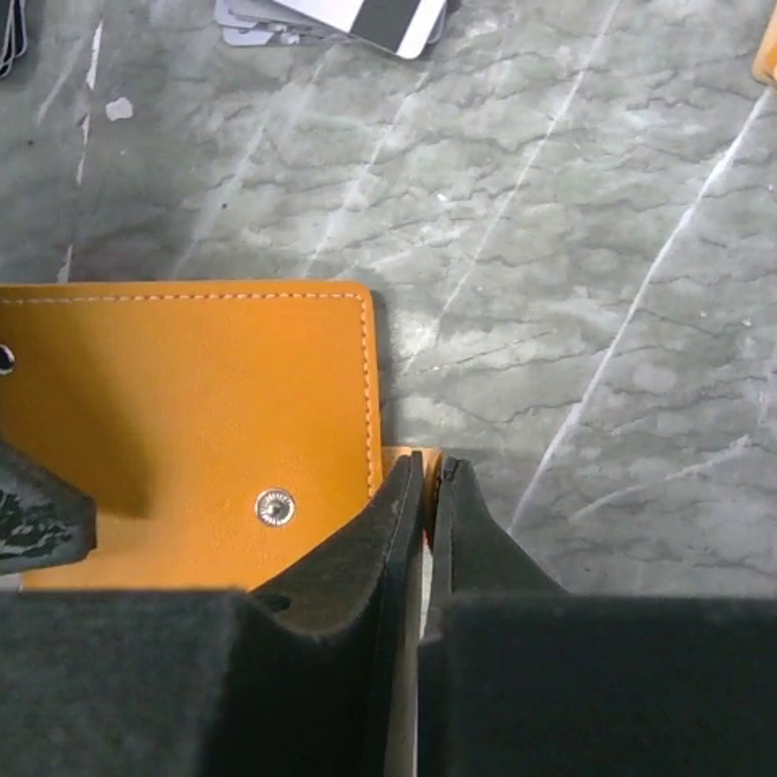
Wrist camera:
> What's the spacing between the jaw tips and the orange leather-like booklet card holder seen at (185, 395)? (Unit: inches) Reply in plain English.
2.4 in from the fingertips.
